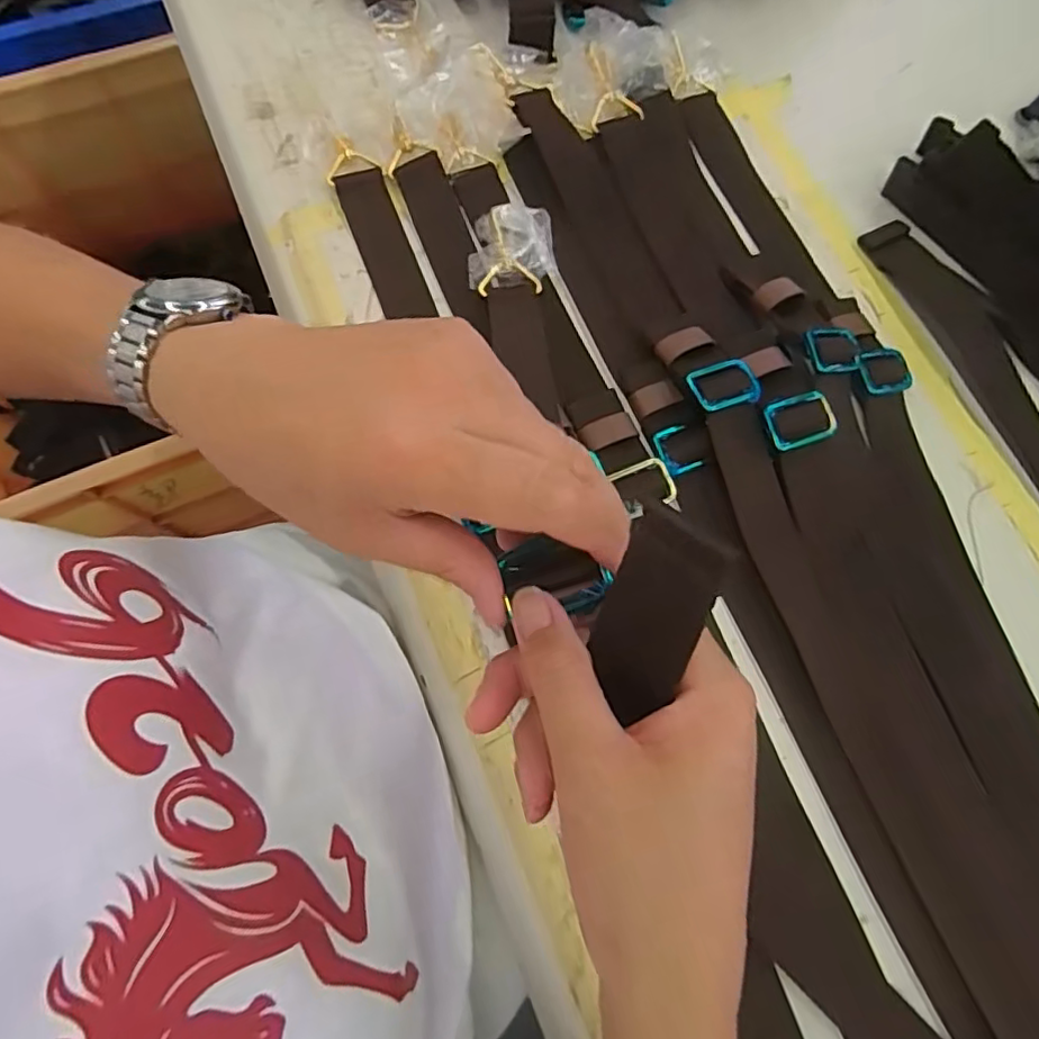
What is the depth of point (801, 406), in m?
0.404
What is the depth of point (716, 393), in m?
0.405
